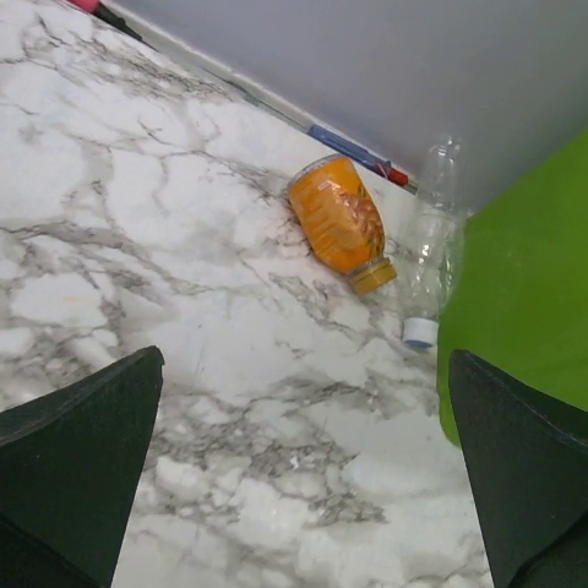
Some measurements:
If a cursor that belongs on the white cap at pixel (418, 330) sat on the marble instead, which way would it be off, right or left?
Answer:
left
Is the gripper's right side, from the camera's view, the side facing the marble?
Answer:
no
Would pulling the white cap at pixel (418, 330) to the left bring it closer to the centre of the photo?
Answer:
yes
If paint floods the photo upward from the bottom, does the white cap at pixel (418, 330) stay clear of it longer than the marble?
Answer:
no
